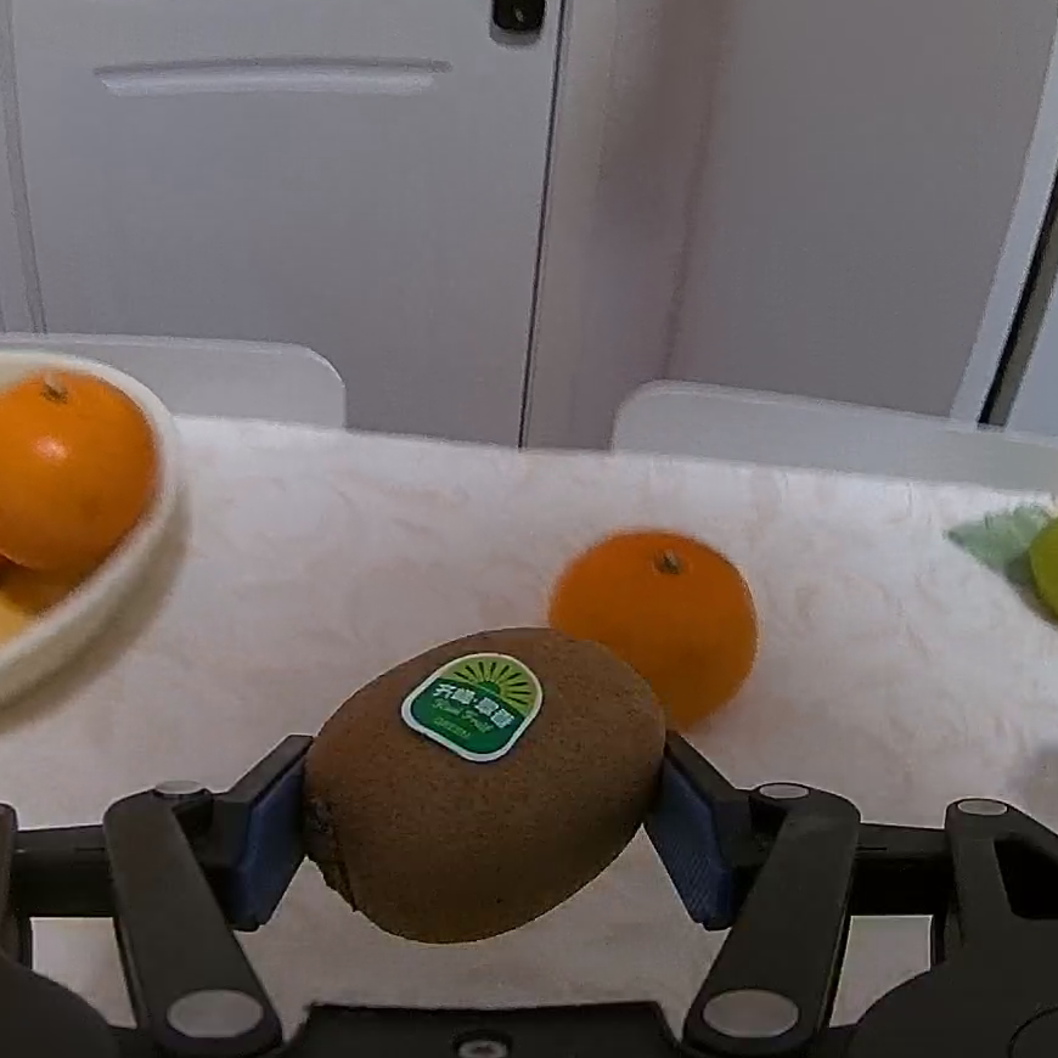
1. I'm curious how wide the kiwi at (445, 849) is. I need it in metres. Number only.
0.056
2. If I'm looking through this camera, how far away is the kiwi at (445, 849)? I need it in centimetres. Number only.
11.7
